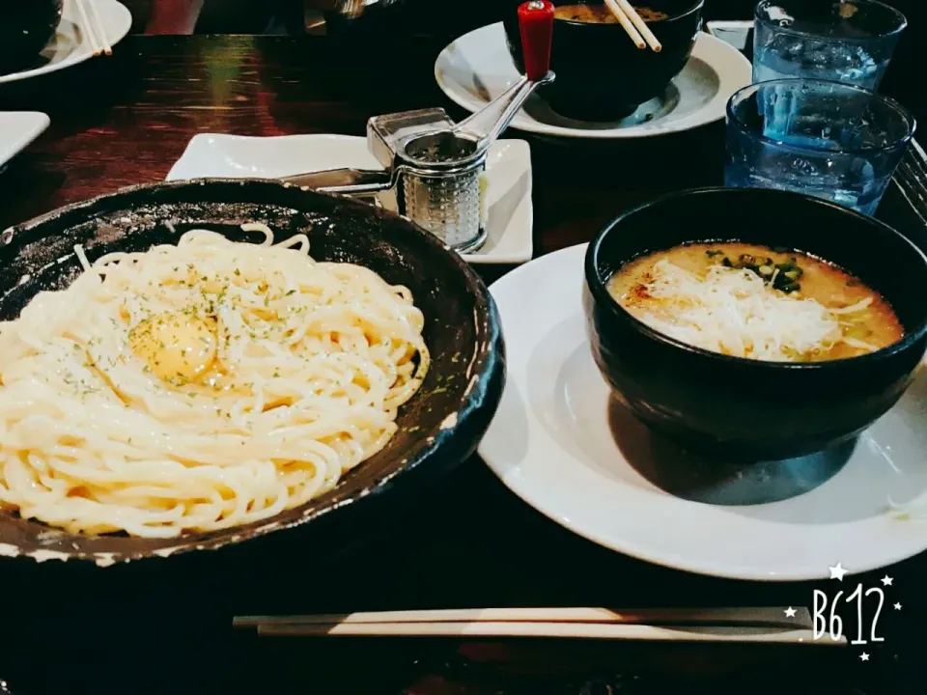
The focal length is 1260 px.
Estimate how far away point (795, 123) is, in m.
0.635
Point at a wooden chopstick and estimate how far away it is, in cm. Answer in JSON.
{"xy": [547, 631], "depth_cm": 42.3}
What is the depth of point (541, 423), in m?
0.473
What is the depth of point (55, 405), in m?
0.465
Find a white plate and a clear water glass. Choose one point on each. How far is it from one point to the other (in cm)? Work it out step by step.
White plate: at (358, 156), depth ~ 67.6 cm
Clear water glass: at (815, 141), depth ~ 62.9 cm
Offset across the image ~ 23.3 cm
Depth offset = 67.6 - 62.9 = 4.7 cm
Straight-line distance = sqrt(offset across the image**2 + depth offset**2) = sqrt(23.3**2 + 4.7**2) = 23.8 cm
